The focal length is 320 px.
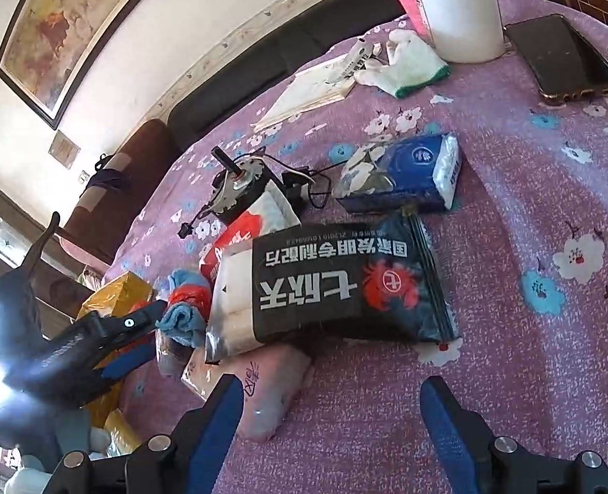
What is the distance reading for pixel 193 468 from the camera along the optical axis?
0.207 feet

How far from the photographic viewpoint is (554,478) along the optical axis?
44 mm

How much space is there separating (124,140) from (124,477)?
2487 mm

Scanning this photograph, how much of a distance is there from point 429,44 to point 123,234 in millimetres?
1549

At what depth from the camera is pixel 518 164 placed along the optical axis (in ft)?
0.491

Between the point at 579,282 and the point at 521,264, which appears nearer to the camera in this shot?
the point at 579,282

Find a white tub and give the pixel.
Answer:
[460,10]

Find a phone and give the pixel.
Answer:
(564, 57)

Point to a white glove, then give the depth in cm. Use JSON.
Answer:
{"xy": [403, 67], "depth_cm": 27.4}

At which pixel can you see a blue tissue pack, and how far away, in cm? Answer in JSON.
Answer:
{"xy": [409, 171], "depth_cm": 17.4}

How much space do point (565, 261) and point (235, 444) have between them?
7.98 inches

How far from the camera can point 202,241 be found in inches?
13.98

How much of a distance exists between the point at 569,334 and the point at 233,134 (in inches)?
24.45

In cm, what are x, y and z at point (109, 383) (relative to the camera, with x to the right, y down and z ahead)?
(-18.1, 11.5, 23.2)

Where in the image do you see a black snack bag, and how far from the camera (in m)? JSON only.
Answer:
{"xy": [336, 290], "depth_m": 0.139}

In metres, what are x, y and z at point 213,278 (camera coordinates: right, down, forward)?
(-0.063, 0.021, 0.217)

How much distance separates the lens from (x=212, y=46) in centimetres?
150.4

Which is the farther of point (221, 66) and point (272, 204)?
point (221, 66)

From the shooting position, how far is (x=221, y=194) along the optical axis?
248 mm

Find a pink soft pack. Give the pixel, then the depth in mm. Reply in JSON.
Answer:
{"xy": [274, 389], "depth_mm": 146}

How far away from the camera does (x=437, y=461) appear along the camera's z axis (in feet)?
0.314

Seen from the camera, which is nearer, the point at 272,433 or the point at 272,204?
the point at 272,433

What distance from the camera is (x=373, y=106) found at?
303 millimetres
